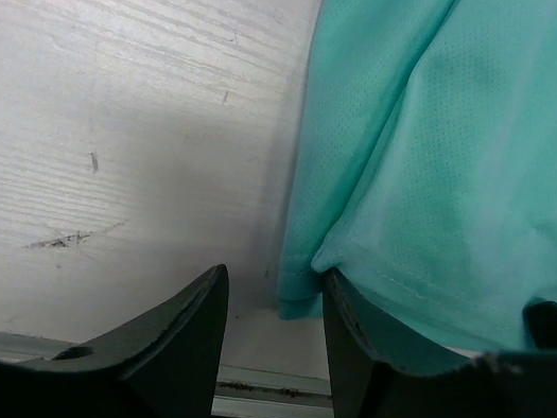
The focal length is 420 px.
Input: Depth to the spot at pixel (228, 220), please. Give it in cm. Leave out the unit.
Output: 15
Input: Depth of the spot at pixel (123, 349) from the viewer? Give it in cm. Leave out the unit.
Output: 7
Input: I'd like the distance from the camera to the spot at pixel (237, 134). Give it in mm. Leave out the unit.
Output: 146
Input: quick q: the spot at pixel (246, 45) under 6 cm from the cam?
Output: No
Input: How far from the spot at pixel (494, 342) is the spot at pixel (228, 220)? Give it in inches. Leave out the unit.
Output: 5
